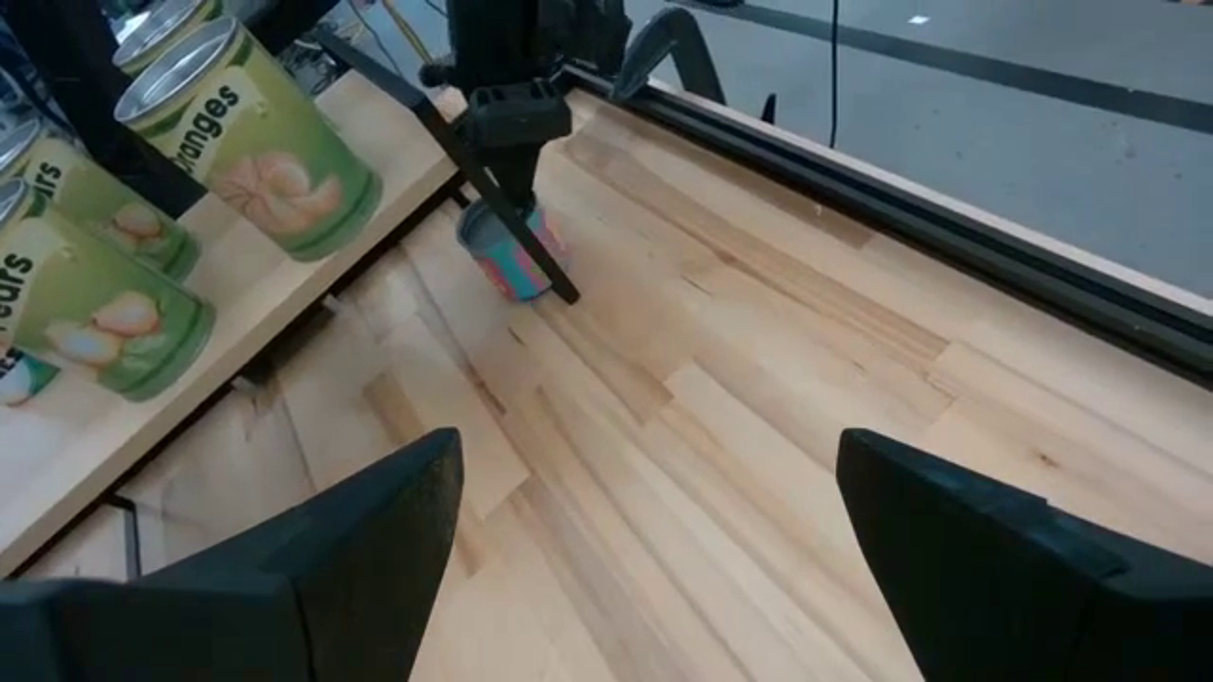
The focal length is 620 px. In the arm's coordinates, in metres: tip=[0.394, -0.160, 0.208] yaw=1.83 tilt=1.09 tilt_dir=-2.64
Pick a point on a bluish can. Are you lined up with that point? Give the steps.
Bluish can: pixel (516, 275)
Going straight down, the gripper lands at: (838, 672)
Error right in the picture ≈ -0.155 m
Error up in the picture ≈ 0.259 m
Picture right, in the arm's axes = (cos(yaw), sin(yaw)) = (cos(1.83), sin(1.83)) = (-0.256, 0.967)
Picture up, in the arm's axes = (-sin(yaw), cos(yaw)) = (-0.967, -0.256)
Move = error right * picture right + error up * picture up = -0.155 * (-0.256, 0.967) + 0.259 * (-0.967, -0.256) = (-0.211, -0.216) m
Target = tip + move = (0.394, -0.160) + (-0.211, -0.216) = (0.183, -0.376) m
Distance to move = sqrt((-0.211)^2 + (-0.216)^2) = 0.302 m
Lined up (within 0.02 m)? 0.302 >= 0.02, so no
